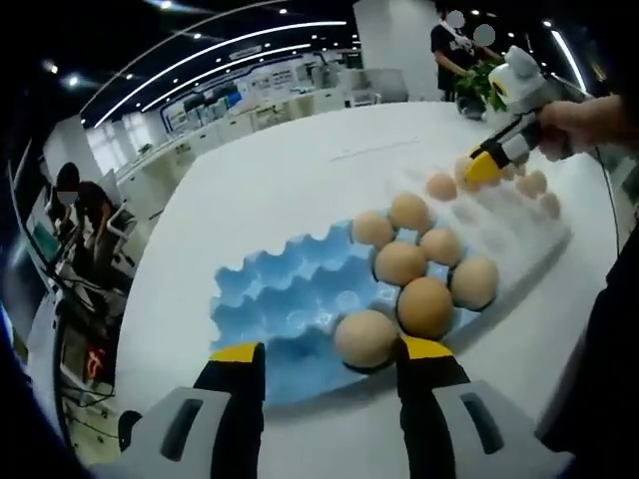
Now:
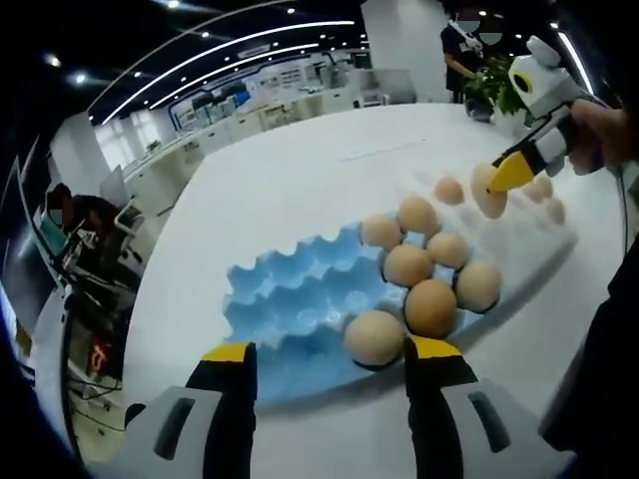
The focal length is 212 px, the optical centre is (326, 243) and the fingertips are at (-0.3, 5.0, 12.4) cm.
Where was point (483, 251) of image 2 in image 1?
[478, 248]
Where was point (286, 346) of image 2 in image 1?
[274, 350]
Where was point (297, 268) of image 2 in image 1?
[285, 269]
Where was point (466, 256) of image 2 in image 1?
[461, 253]
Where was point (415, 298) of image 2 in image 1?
[409, 297]
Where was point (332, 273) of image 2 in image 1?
[322, 273]
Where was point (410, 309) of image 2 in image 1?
[404, 309]
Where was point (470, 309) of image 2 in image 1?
[467, 308]
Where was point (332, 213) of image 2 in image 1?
[322, 211]
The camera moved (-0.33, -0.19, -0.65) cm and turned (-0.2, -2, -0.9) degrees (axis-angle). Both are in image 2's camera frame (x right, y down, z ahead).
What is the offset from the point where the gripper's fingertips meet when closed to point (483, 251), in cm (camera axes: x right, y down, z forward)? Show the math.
Match in image 1: (478, 248)
Lens distortion: too large to triangulate
Estimated depth ≈ 16.5 cm
Right of the camera ≈ 15.3 cm
Down from the camera ≈ 0.8 cm
Offset = (right, down, depth) - fingertips = (15.3, 0.8, 16.5) - (-0.3, 5.0, 12.4) = (15.6, -4.2, 4.1) cm
Between the fingers? no
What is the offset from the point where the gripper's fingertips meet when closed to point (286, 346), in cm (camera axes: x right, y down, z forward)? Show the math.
Match in image 1: (274, 350)
Lens distortion: too large to triangulate
Estimated depth ≈ 14.2 cm
Right of the camera ≈ -3.0 cm
Down from the camera ≈ 7.7 cm
Offset = (right, down, depth) - fingertips = (-3.0, 7.7, 14.2) - (-0.3, 5.0, 12.4) = (-2.7, 2.7, 1.8) cm
Between the fingers? no
